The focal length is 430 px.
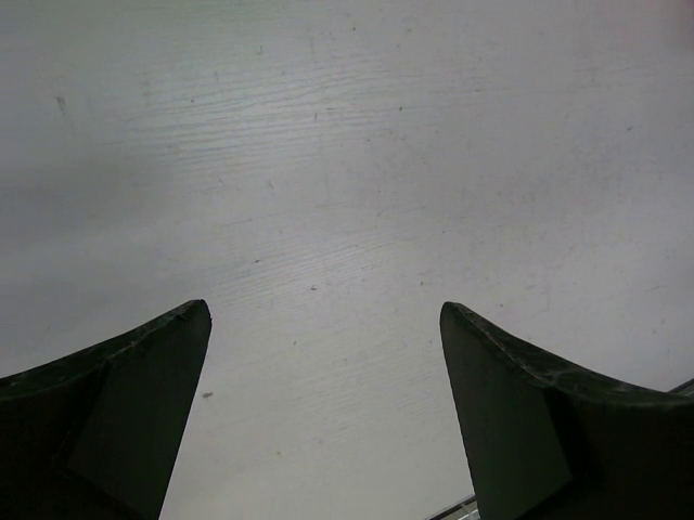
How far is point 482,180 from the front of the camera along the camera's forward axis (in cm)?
35.1

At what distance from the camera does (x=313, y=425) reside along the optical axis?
1.112 feet

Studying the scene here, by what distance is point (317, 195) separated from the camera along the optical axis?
11.74 inches

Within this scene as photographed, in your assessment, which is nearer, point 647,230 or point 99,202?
point 99,202

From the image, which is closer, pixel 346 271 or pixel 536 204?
pixel 346 271

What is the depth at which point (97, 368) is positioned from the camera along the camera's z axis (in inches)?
3.39

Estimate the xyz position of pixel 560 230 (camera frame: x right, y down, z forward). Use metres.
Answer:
(0.209, -0.032, 0.401)

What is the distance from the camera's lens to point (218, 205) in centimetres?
27.3

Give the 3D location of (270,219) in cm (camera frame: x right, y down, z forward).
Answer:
(-4.6, -3.0, 28.9)

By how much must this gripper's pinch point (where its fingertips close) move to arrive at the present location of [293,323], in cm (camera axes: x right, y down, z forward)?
(-2.8, 2.7, 16.3)

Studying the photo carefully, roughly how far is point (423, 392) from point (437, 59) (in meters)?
0.27

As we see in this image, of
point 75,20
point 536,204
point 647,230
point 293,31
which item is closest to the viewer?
point 75,20

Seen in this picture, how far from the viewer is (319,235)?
30.5cm

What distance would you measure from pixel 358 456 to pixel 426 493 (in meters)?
0.10

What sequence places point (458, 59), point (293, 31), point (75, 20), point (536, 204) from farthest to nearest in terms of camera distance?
point (536, 204) → point (458, 59) → point (293, 31) → point (75, 20)

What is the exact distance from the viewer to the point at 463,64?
0.32 m

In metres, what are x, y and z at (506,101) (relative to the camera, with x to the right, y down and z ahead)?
(0.137, -0.133, 0.345)

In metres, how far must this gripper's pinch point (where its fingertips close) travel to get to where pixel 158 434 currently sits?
0.06

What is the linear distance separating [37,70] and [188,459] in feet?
0.85

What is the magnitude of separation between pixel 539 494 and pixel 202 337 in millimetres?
108

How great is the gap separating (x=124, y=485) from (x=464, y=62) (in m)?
0.34

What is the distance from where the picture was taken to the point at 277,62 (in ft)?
0.88

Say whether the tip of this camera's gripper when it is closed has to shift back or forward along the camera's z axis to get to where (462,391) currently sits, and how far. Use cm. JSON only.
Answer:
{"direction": "back", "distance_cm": 2.5}

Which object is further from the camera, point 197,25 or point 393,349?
point 393,349

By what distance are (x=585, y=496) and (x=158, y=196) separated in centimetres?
25.5

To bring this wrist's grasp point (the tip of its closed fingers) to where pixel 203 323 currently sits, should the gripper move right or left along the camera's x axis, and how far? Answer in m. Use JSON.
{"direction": "left", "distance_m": 0.041}

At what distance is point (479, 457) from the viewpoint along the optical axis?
109 mm
